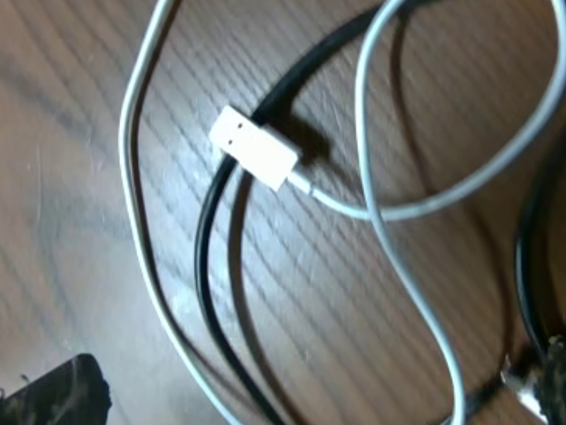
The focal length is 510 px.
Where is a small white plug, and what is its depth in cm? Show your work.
Location: (254, 144)
Edges: (217, 120), (290, 173)
Size in pixels = sqrt((290 - 217)^2 + (173 - 120)^2) = 90 px
Actual size ≈ 2.7 cm
Depth = focal length * actual size / size in pixels = 510 * 2.7 / 90 = 15.3 cm
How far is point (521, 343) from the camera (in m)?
0.15
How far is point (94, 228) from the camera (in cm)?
19.3
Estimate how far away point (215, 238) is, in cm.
17.7
